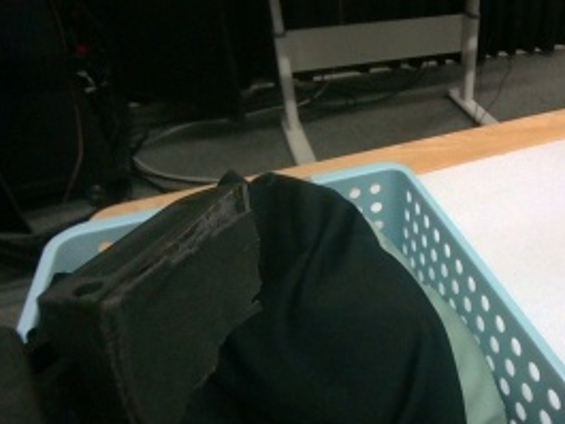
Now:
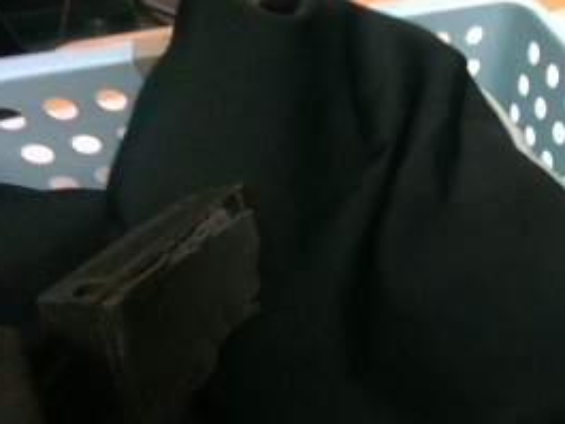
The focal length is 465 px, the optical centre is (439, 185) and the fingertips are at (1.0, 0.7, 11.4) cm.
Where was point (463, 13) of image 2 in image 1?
[365, 177]
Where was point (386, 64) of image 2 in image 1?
[312, 207]
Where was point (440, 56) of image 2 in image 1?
[339, 204]
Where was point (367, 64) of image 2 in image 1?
[303, 207]
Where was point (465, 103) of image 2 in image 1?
[353, 226]
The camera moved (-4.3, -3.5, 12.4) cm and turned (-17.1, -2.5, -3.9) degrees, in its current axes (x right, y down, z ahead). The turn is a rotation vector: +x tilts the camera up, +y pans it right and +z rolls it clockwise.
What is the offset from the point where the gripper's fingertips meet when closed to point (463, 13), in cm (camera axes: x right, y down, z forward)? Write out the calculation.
Same point in image 1: (365, 177)
Lens distortion: small
With the camera's turn undone = (365, 177) rotated by (17.1, 2.5, 3.9) degrees = (388, 29)
Disparity in x = 388 - 463 = -75 px
Pixels from centre = 388 - 439 = -51 px
Depth = (focal length · move right - pixels from centre · move ahead) / disparity = (465 · (-4.3) - (-51) · 12.4) / (-75) = (-1999.5 - (-632.4)) / (-75) = -1367.1 / (-75) = 18.2 cm
Right of the camera = (x - centre x) · depth / focal length = (463 - 439) · 18.2 / 465 = 0.9 cm
Down from the camera = (y - centre y) · depth / focal length = (13 - 185) · 18.2 / 465 = -6.7 cm
Offset = (right, down, depth) - fingertips = (0.9, -6.7, 18.2) - (1.0, 0.7, 11.4) = (-0.1, -7.4, 6.8) cm
Between the fingers? no
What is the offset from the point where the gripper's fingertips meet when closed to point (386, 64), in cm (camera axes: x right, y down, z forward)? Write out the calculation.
Same point in image 1: (312, 207)
Lens distortion: small
With the camera's turn undone = (312, 207) rotated by (17.1, 2.5, 3.9) degrees = (333, 58)
Disparity in x = 333 - 386 = -53 px
Pixels from centre = 333 - 439 = -106 px
Depth = (focal length · move right - pixels from centre · move ahead) / disparity = (465 · (-4.3) - (-106) · 12.4) / (-53) = (-1999.5 - (-1314.4)) / (-53) = -685.1 / (-53) = 12.9 cm
Right of the camera = (x - centre x) · depth / focal length = (386 - 439) · 12.9 / 465 = -1.5 cm
Down from the camera = (y - centre y) · depth / focal length = (64 - 185) · 12.9 / 465 = -3.4 cm
Offset = (right, down, depth) - fingertips = (-1.5, -3.4, 12.9) - (1.0, 0.7, 11.4) = (-2.5, -4.1, 1.5) cm
Between the fingers? no
